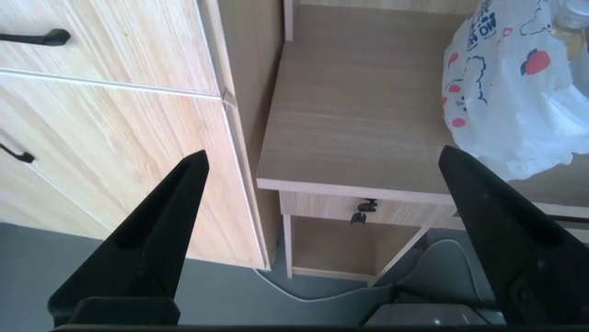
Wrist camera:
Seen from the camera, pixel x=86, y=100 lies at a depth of 38.3 cm.
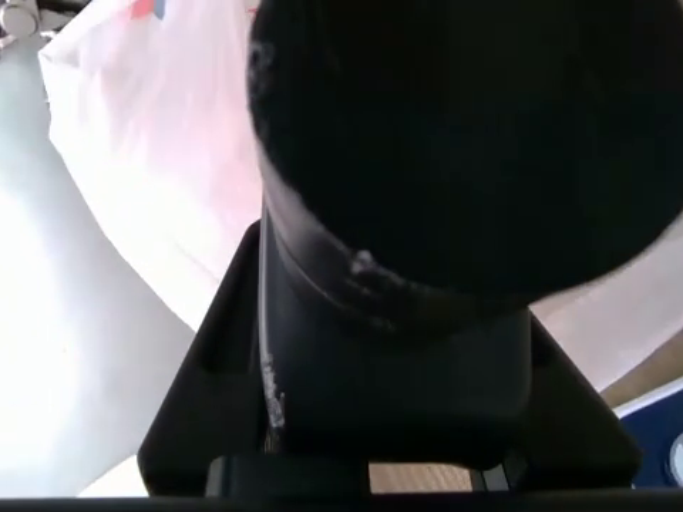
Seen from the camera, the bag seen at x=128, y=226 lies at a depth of 17.0 cm.
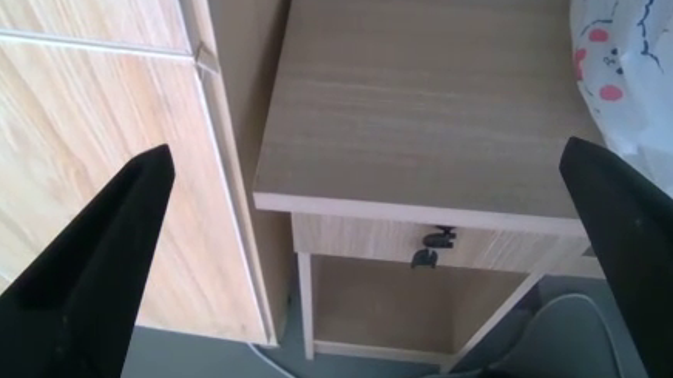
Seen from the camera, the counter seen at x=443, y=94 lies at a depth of 47.5 cm.
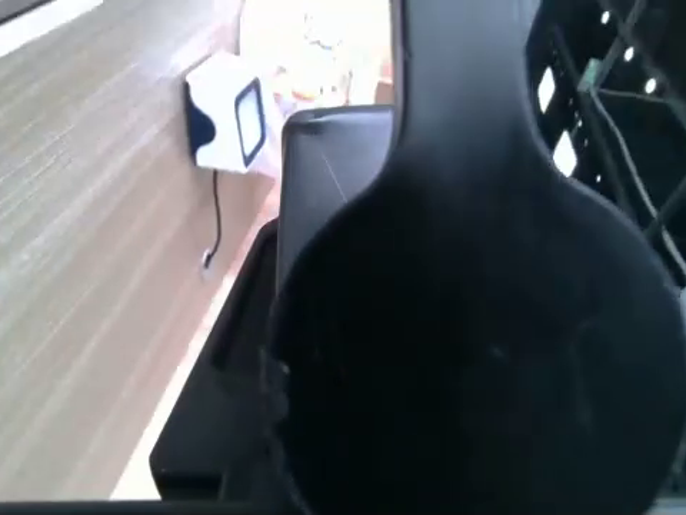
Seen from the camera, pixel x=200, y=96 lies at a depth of 49.4 cm.
